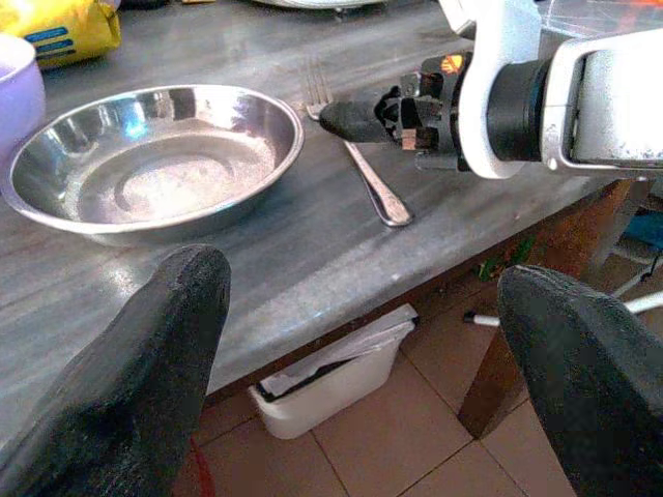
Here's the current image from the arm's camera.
Quick one: how much further out is the spot at [142, 259] than the spot at [512, 137]?
Options: 1.1 inches | 1.7 inches | 2.7 inches | 0.7 inches
Answer:
1.1 inches
Quick one: how much further out is the spot at [418, 60] than the spot at [623, 443]?
Options: 23.4 inches | 13.3 inches
Answer:
13.3 inches
Quick one: how much further out is the spot at [291, 256] than the spot at [629, 460]?
Options: 10.1 inches | 3.5 inches | 6.0 inches | 2.1 inches
Answer:
6.0 inches
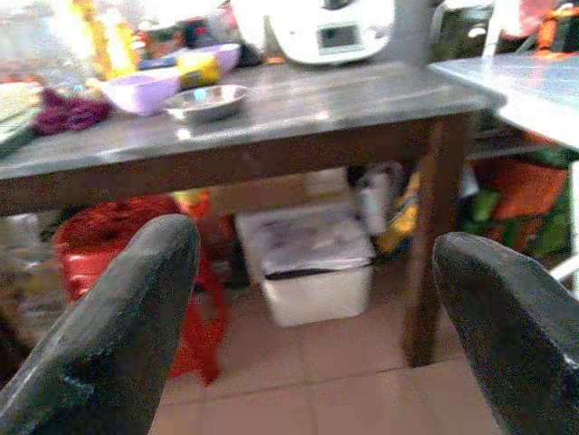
Quick one: how much further out is the spot at [306, 243] than the spot at [448, 173]?
Options: 6.5 inches | 15.6 inches | 10.0 inches
Answer:
15.6 inches
Quick one: how much further out is the spot at [75, 77] than the spot at [283, 108]?
Options: 15.3 inches | 31.3 inches
Answer:
15.3 inches
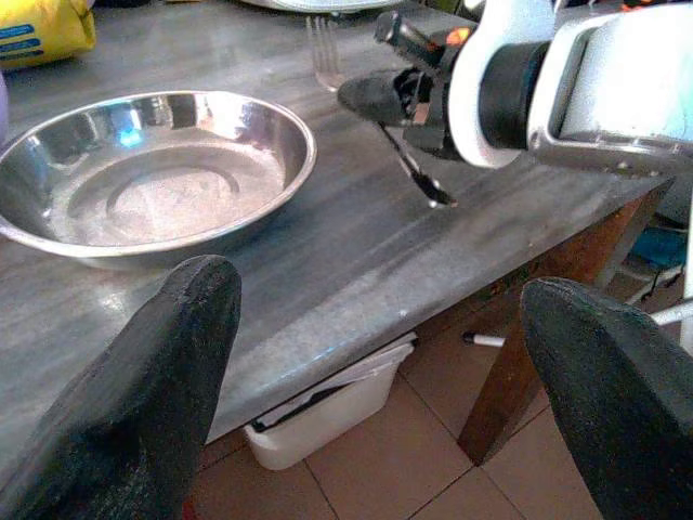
Quick one: how much further out is the spot at [415, 79] than the spot at [653, 425]?
Options: 26.0 inches | 12.8 inches | 3.1 inches | 6.3 inches
Answer:
6.3 inches
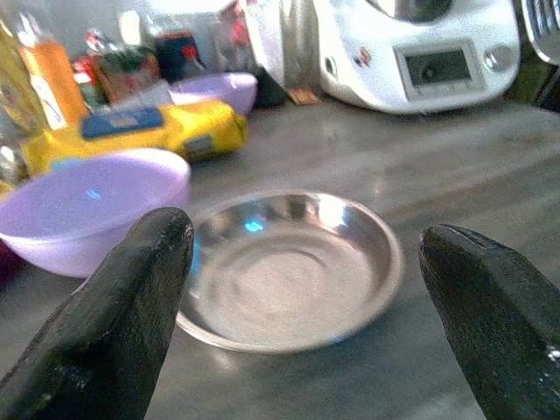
Quick one: how much further out is the spot at [352, 177] than the spot at [331, 235]?
Options: 4.2 inches | 2.1 inches
Answer:
4.2 inches
